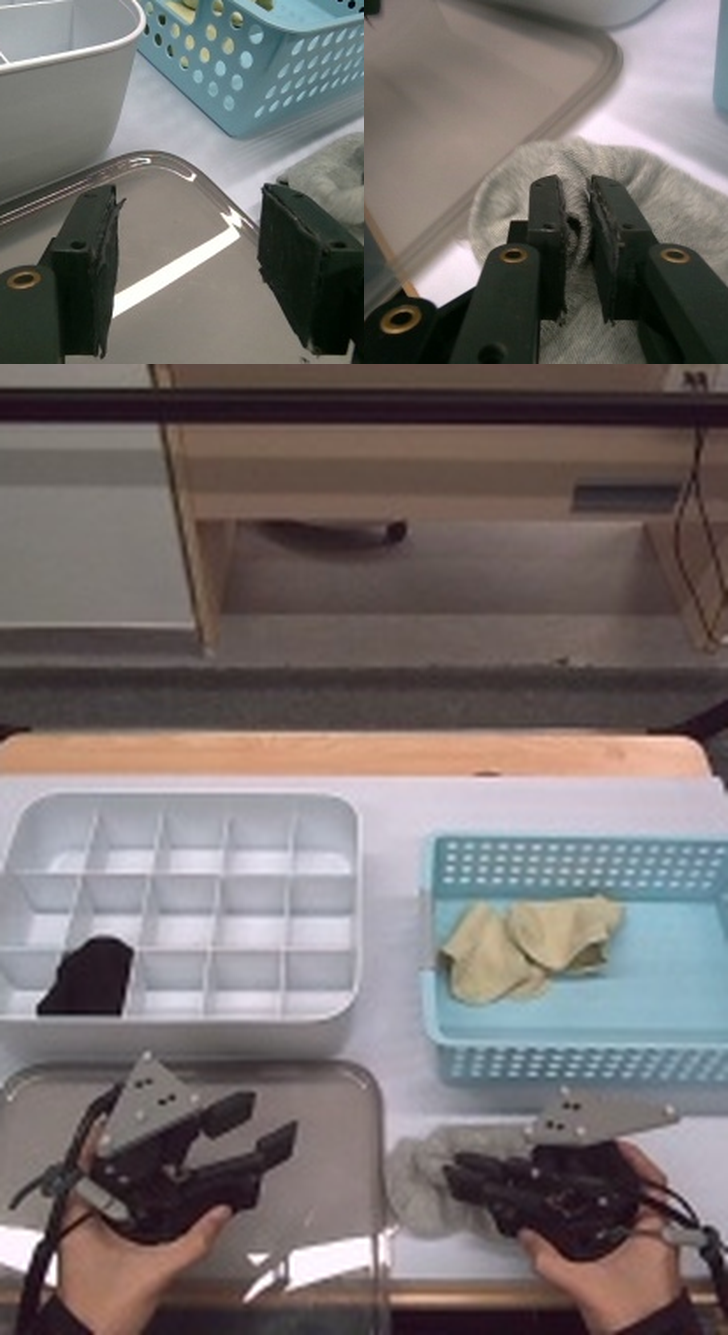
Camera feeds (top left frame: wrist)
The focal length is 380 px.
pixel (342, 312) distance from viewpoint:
8cm
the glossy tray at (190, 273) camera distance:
18cm
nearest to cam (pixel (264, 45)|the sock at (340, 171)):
pixel (264, 45)
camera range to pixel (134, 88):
27cm
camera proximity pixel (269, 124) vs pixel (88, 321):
pixel (88, 321)
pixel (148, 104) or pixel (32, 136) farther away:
pixel (148, 104)
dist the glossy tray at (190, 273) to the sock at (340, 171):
12cm
